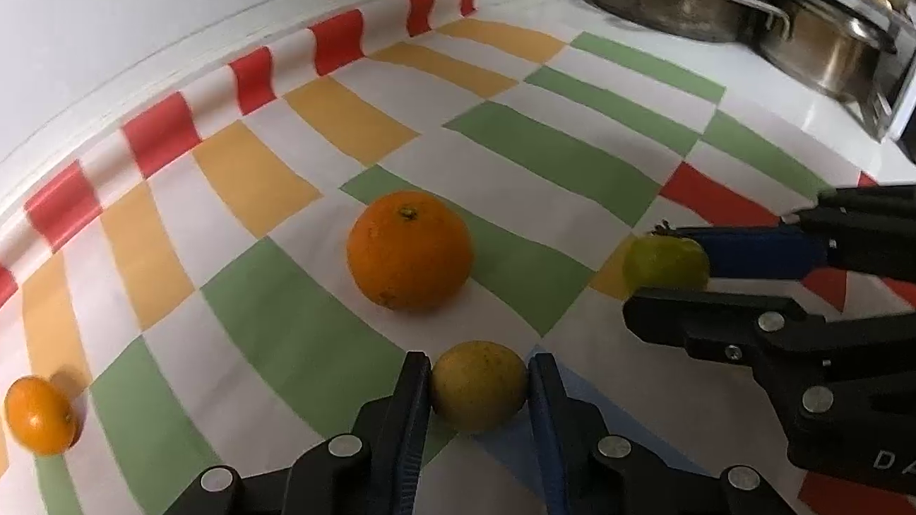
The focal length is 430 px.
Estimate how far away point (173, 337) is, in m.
0.135
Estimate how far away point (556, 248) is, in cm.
17.0
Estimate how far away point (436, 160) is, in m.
0.204
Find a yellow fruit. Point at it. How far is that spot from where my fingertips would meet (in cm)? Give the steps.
Where the fingertips would meet: pixel (478, 368), depth ≈ 13.1 cm
Yellow fruit: pixel (477, 379), depth ≈ 10.7 cm
Forward = object depth - fingertip depth = 10.7 - 13.1 = -2.4 cm
Right of the fingertips ≈ 0.0 cm
Down from the fingertips ≈ -0.4 cm
Distance = sqrt(forward^2 + right^2 + down^2) = sqrt((-2.4)^2 + 0.0^2 + (-0.4)^2) = 2.4 cm
